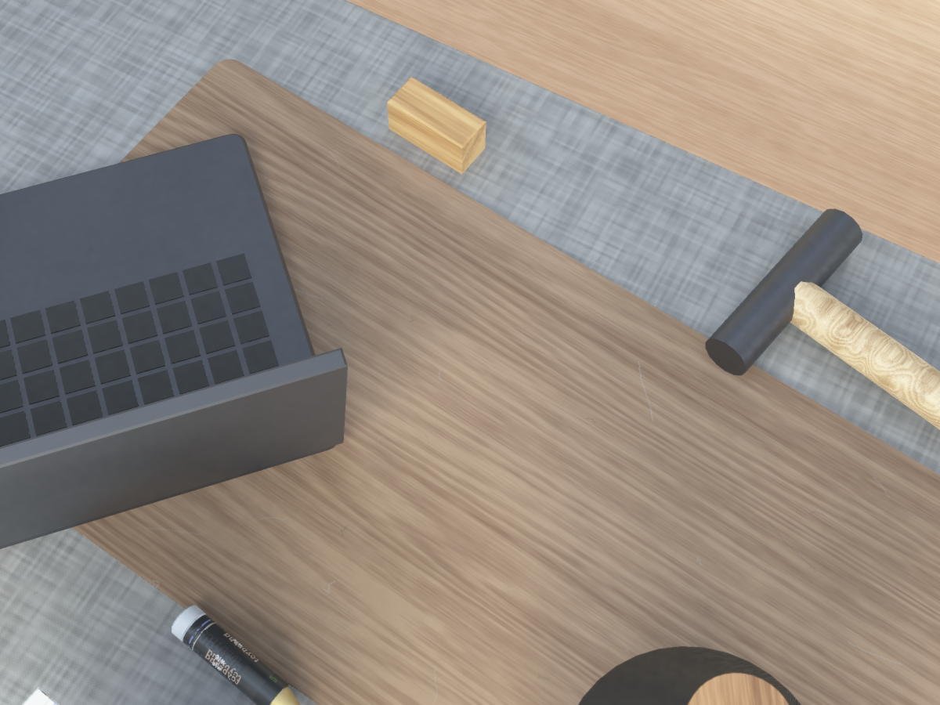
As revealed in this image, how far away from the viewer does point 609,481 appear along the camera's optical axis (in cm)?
74.9

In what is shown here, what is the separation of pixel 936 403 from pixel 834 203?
2.019 ft

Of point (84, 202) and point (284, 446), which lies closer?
point (284, 446)

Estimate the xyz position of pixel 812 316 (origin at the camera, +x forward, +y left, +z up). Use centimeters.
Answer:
(77.0, -18.4, 1.9)

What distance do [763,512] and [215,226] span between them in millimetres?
337

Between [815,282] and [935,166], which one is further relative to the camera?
[935,166]

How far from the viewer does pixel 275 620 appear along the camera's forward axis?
0.712 meters

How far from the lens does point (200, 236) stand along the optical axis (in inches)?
31.45

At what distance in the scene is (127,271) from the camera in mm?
788

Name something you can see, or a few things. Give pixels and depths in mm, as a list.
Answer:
- block (436,124): 818 mm

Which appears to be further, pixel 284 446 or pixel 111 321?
pixel 111 321

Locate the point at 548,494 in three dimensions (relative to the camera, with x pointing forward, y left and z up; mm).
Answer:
(745, -41, -74)

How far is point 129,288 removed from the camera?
2.565ft

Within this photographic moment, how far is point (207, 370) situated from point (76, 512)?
108mm

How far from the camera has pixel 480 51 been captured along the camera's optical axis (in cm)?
141.4

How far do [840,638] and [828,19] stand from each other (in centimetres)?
60.5

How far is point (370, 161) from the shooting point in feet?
2.748

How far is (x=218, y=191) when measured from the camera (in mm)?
812
